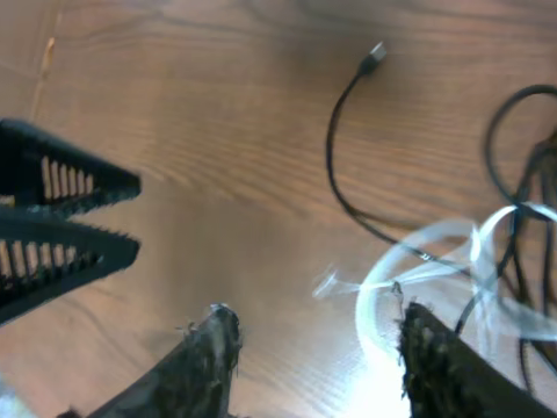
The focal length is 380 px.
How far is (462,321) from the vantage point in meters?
0.298

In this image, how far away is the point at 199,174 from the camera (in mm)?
500

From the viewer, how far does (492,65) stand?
0.304 m

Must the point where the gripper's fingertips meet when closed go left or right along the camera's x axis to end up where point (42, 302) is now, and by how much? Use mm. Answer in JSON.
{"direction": "left", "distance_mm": 113}

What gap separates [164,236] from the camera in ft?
1.730

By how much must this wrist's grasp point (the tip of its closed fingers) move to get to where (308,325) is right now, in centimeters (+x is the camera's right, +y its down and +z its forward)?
(2.3, 8.4, 28.8)

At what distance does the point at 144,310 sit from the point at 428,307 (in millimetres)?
387

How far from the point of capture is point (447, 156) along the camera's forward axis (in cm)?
31.8

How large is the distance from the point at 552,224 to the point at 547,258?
26 mm

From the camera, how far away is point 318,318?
0.376m

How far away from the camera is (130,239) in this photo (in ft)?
0.603

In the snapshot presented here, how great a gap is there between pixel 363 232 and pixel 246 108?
0.710 ft

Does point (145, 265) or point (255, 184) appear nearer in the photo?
point (255, 184)

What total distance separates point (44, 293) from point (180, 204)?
342 millimetres

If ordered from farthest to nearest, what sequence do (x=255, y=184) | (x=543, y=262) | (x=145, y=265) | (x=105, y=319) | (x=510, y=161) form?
1. (x=105, y=319)
2. (x=145, y=265)
3. (x=255, y=184)
4. (x=510, y=161)
5. (x=543, y=262)

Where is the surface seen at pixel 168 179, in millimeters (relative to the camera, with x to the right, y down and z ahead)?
(-150, -41, 534)

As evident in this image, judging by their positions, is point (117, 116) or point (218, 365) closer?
point (218, 365)

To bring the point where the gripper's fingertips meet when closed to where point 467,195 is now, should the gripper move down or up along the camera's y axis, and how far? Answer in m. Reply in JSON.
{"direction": "up", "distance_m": 0.046}

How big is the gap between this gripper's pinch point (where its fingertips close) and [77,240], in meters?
0.124

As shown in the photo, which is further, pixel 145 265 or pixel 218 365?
pixel 145 265

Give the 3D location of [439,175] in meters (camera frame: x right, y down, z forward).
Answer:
(0.142, -0.029, 0.321)

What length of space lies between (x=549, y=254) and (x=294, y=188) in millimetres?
242

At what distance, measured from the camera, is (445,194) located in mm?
316

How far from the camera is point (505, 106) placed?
0.968 feet

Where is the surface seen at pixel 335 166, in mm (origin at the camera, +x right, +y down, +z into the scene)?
(60, -43, 382)

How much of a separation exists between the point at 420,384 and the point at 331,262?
0.296 metres

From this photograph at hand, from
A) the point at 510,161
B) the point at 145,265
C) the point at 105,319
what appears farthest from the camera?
the point at 105,319
